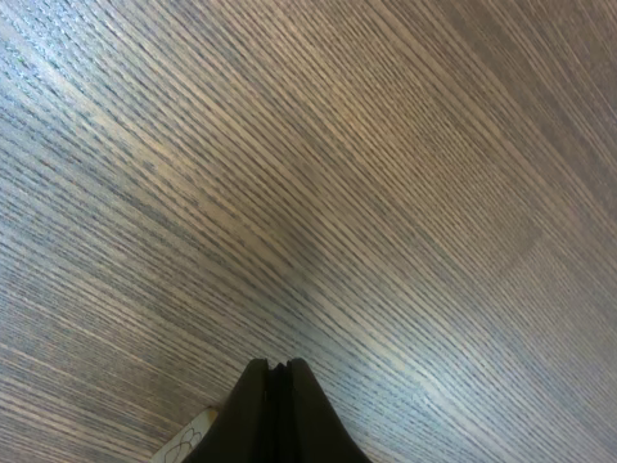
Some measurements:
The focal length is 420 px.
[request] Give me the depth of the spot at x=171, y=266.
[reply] 14.2 cm
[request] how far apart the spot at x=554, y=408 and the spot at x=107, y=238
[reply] 24.6 cm
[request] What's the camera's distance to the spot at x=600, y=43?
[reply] 19.4 cm
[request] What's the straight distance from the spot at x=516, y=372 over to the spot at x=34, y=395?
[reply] 21.6 cm
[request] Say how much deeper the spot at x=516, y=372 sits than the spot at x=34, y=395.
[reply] 8.5 cm
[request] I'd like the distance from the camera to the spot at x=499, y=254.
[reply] 19.7 cm
